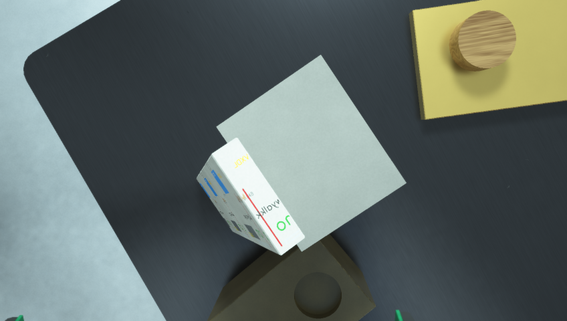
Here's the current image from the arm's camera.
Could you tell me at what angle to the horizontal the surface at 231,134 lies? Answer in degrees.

0 deg

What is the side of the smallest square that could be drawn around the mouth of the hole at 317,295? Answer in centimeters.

3 cm

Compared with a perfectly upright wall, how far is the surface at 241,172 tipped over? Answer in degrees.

73 deg

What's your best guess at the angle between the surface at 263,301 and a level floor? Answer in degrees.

0 deg

